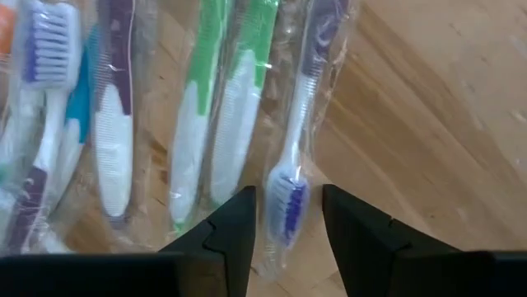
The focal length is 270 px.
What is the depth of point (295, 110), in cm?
9.5
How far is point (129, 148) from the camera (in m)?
0.110
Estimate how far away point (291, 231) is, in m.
0.104
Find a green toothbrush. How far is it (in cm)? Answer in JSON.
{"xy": [240, 102], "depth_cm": 9.6}
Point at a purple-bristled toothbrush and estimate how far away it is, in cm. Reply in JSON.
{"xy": [114, 95], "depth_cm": 9.9}
